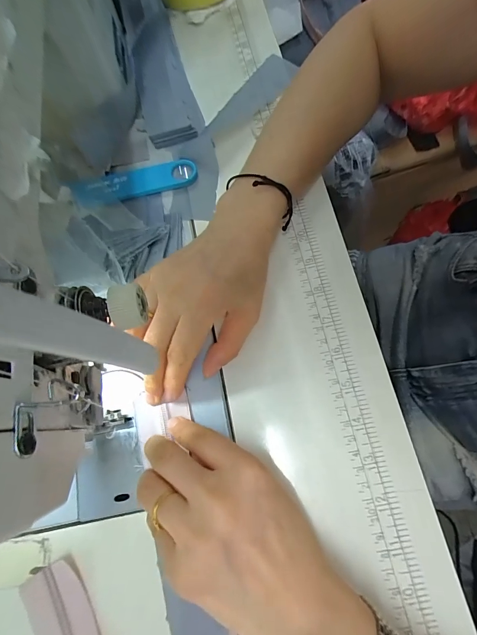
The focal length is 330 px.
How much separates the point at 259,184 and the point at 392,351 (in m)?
0.32

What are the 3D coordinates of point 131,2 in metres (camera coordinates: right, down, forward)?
(-0.108, -0.316, 0.332)

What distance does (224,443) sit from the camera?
7.86 inches

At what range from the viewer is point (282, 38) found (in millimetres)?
475

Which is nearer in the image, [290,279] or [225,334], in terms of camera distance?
[225,334]

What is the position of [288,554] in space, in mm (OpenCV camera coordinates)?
(26, 123, 171)

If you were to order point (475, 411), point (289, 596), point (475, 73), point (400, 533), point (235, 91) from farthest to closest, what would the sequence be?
point (475, 411), point (235, 91), point (475, 73), point (400, 533), point (289, 596)

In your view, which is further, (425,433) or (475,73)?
(425,433)

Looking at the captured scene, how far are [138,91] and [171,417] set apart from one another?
29.9cm

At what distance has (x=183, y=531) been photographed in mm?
168

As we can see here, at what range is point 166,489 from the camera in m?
0.18

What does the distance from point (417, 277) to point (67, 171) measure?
1.440 ft

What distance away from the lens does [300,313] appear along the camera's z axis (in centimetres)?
26.4

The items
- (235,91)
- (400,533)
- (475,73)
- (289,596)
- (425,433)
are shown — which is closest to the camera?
(289,596)

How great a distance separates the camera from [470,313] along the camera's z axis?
35.8 centimetres

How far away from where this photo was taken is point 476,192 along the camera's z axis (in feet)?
2.21

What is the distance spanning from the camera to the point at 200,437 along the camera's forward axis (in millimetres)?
210

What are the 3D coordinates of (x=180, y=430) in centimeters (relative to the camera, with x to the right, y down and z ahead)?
(-4.0, 7.8, 22.9)

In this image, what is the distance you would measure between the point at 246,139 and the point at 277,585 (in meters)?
0.34

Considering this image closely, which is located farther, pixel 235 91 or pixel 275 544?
pixel 235 91

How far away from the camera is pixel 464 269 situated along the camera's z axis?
0.39 m

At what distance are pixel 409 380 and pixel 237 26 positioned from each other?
461 millimetres

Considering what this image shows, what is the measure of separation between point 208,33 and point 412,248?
384mm
